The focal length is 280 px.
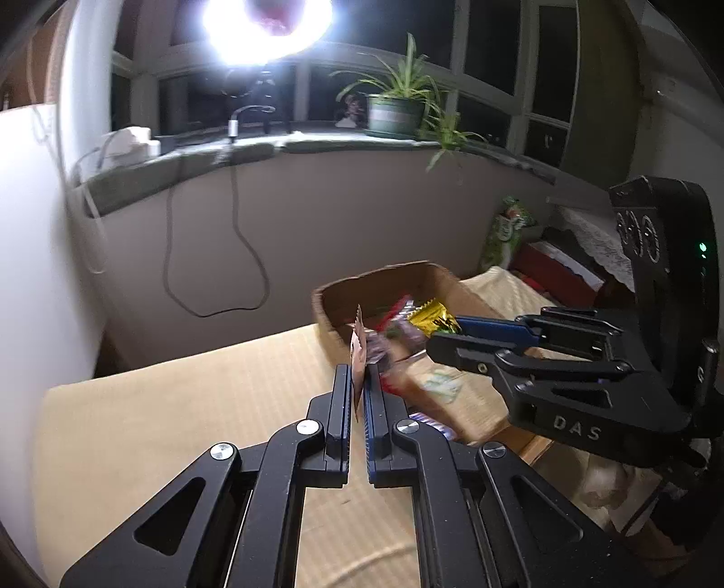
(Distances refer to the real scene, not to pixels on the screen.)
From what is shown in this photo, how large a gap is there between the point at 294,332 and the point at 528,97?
228.5 cm

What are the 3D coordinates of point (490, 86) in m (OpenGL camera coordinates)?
(0.872, 1.393, -1.245)

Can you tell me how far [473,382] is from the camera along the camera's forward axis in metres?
0.24

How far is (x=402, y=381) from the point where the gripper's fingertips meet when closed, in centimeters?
13.9

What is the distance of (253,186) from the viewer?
0.49 meters

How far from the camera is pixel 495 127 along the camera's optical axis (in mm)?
1490

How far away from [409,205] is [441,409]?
576 millimetres

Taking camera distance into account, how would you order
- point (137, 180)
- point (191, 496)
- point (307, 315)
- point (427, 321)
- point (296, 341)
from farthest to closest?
point (307, 315) > point (137, 180) > point (296, 341) > point (427, 321) > point (191, 496)

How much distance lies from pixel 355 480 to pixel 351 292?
8.05 inches

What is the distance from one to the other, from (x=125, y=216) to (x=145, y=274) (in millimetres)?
134

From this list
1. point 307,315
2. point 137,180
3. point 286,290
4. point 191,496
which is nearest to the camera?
point 191,496

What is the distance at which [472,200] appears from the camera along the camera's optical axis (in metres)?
0.77

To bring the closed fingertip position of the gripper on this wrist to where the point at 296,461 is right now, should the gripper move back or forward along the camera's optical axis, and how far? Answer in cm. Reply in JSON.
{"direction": "back", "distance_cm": 6.4}

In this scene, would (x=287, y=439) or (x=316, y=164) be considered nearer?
(x=287, y=439)

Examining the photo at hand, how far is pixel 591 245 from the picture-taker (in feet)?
2.85

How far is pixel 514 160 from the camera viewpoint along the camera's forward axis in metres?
0.74

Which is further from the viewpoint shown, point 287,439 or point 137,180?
point 137,180

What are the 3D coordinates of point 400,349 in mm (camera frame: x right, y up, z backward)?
(51, -56, -315)

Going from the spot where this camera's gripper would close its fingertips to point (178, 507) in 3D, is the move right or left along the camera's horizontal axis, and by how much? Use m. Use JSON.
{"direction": "left", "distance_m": 0.045}

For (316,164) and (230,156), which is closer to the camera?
(230,156)

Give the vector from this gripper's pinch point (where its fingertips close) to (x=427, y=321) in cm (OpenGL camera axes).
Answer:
(4.4, 2.2, -3.6)

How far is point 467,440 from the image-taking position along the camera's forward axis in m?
0.20

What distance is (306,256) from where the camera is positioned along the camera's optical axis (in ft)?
2.11

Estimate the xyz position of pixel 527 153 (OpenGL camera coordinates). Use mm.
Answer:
(1322, 1143, -1628)

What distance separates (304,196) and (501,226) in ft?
2.21

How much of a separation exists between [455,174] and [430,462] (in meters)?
0.78

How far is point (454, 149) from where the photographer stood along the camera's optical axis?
0.49m
